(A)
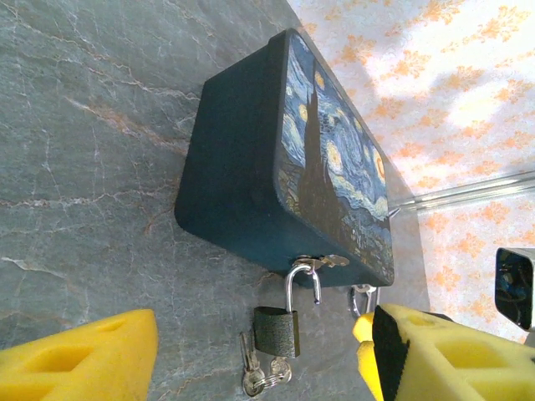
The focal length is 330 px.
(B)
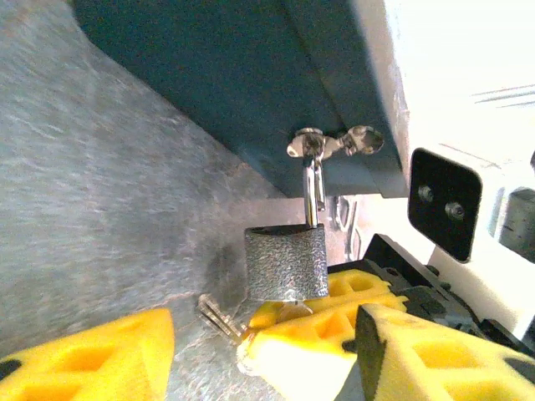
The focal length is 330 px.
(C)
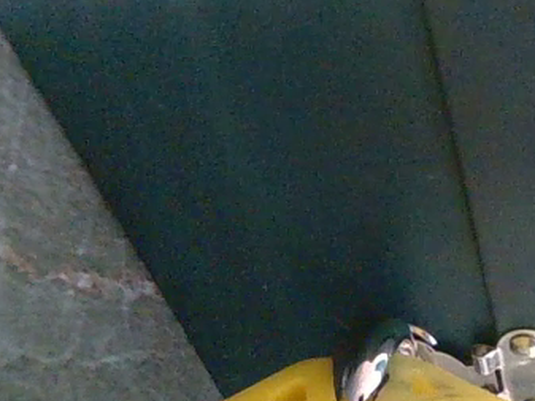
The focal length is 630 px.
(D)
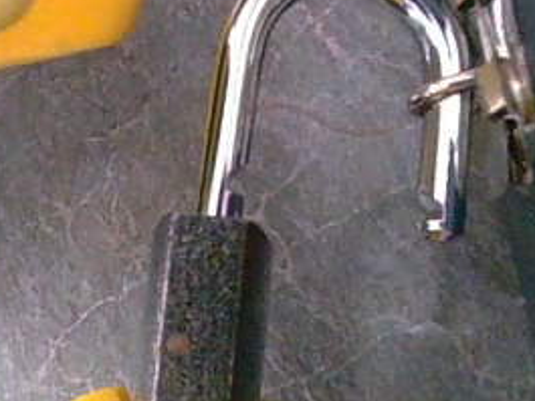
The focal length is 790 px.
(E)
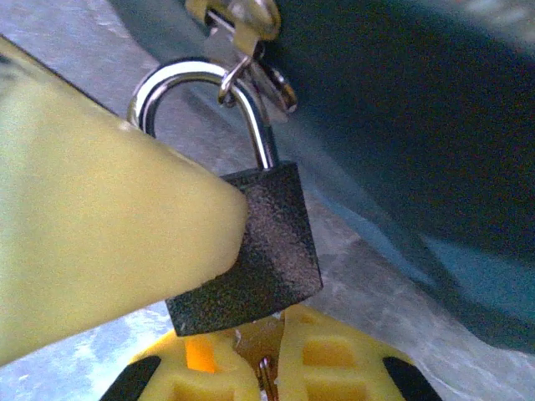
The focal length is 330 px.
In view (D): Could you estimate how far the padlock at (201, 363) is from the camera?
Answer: 2.8 in
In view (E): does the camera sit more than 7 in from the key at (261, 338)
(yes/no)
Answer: No
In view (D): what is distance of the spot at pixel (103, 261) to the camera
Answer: 5.2 in
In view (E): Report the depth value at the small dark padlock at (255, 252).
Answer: 2.5 in
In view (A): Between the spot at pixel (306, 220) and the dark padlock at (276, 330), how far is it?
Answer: 3.4 in
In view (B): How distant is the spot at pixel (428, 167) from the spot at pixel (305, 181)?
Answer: 2.3 in
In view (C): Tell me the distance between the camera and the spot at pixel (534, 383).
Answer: 3.7 in
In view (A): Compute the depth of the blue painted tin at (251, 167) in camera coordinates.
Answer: 6.4 in
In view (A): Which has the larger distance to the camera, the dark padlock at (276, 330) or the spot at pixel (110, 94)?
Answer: The dark padlock at (276, 330)
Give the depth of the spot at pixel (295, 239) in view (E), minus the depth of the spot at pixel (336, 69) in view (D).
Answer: -2.7 in
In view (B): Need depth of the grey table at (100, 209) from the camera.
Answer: 3.8 in
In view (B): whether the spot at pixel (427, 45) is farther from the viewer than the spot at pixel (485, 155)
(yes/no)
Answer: Yes
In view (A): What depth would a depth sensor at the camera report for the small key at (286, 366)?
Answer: 9.0 in
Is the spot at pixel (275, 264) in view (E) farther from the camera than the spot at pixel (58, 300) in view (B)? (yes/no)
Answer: No
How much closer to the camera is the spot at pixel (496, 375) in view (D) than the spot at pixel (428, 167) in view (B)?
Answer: 1.1 in
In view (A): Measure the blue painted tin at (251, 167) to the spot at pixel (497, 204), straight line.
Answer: 31.9 in
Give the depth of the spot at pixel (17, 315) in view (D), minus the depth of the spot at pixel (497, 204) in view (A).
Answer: -24.6 in
